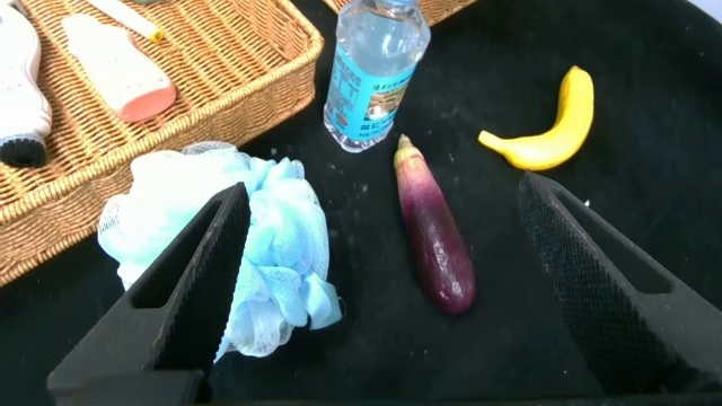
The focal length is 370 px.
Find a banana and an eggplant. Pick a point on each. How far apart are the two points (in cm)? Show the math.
Banana: at (535, 152), depth ≈ 36.3 cm
Eggplant: at (445, 266), depth ≈ 28.2 cm
Offset in the image plane ≈ 14.9 cm
Depth offset = 36.3 - 28.2 = 8.1 cm
Straight-line distance = √(offset in the image plane² + depth offset²) = √(14.9² + 8.1²) = 17.0 cm
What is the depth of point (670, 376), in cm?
6.6
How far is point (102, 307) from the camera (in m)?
0.259
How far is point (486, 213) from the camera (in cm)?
34.7
